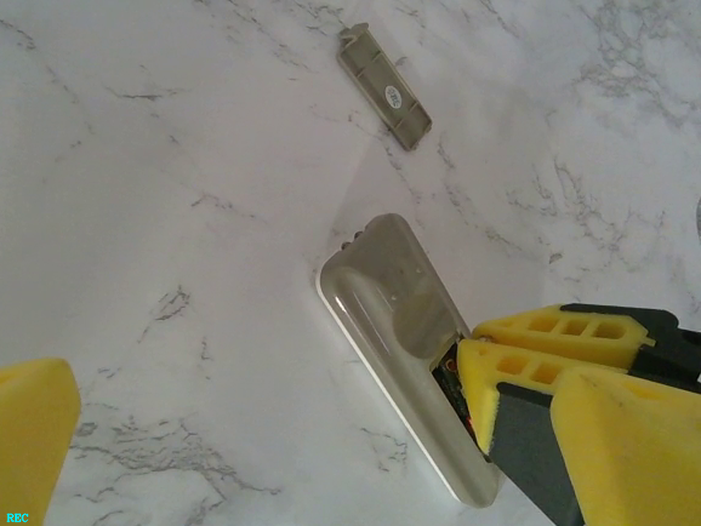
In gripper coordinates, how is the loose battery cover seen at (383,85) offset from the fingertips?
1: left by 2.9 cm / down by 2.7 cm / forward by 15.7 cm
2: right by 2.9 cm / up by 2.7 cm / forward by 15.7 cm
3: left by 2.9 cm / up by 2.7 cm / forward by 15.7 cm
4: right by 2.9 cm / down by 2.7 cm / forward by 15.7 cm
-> 2
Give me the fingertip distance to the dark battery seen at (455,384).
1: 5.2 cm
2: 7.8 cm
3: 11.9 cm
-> 3
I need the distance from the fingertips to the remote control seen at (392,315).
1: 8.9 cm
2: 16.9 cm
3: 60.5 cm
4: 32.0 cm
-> 1
